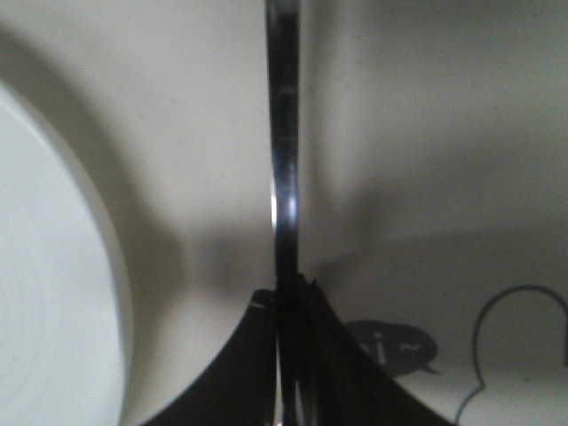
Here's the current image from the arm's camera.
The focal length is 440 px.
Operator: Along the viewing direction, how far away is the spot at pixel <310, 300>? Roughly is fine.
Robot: Roughly 0.10 meters
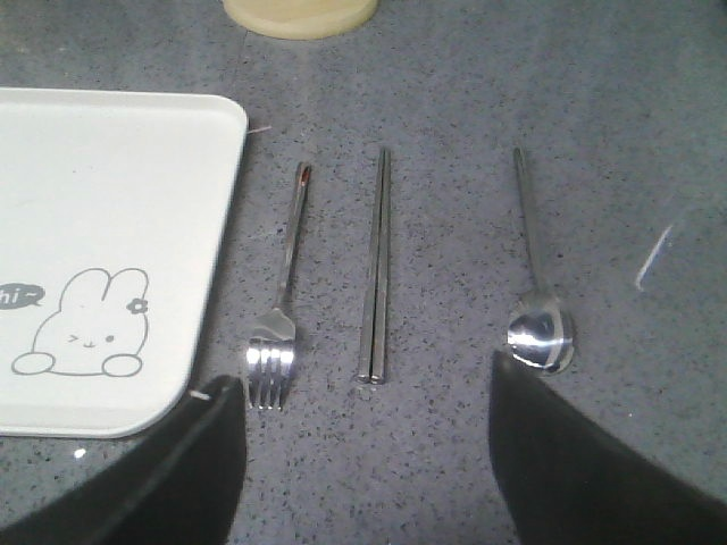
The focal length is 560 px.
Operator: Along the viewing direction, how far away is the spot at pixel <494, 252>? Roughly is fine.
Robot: Roughly 0.35 meters
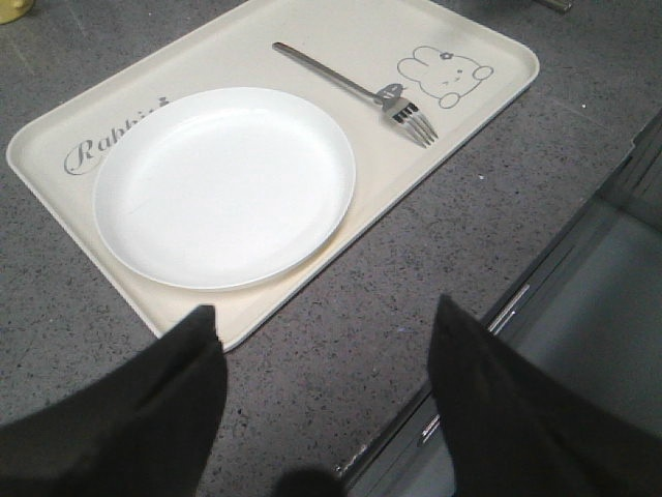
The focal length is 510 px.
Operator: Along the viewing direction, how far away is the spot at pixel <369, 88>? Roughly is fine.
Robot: Roughly 0.43 meters
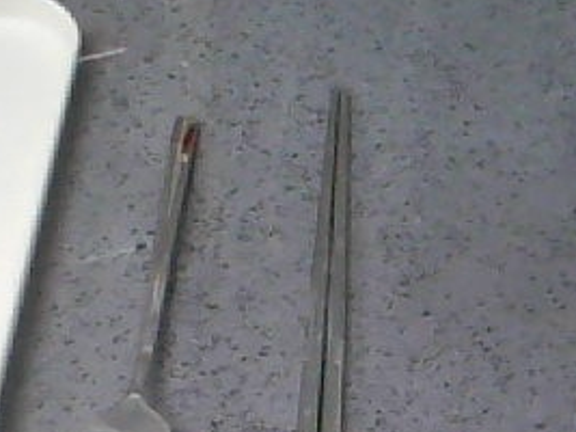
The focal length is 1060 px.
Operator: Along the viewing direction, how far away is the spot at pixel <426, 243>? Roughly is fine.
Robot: Roughly 0.37 meters
